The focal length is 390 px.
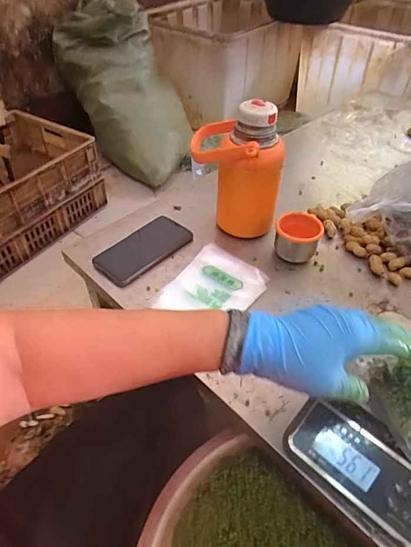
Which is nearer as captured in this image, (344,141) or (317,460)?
(317,460)

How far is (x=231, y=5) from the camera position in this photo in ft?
7.701

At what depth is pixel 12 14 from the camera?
1.755 m

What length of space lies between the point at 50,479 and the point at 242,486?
0.724 feet

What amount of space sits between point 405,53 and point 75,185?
4.728ft

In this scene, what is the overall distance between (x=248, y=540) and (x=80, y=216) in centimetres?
124.0

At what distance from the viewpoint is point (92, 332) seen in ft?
0.998

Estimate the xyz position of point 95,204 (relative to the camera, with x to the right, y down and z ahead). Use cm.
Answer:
(-42.0, -26.3, 148.2)

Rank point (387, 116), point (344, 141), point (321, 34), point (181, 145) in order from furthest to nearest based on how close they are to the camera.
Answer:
point (321, 34) → point (181, 145) → point (387, 116) → point (344, 141)

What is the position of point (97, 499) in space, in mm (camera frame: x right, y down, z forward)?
(-124, 260, 446)

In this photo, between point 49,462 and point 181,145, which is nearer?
point 49,462

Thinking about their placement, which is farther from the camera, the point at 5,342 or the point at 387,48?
the point at 387,48

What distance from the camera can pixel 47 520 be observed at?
1.386ft

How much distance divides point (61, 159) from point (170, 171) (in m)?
0.542

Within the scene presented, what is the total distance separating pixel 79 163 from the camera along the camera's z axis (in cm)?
134.5

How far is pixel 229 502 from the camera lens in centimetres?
46.0

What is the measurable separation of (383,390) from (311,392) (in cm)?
10.7

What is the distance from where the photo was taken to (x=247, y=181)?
1.884 ft

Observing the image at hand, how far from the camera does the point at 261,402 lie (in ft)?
1.438

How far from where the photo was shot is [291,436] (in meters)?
0.392

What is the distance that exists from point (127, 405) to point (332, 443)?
0.238 meters

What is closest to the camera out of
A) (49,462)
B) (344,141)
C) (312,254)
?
(49,462)

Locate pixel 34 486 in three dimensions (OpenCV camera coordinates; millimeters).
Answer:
(-187, 232, 425)
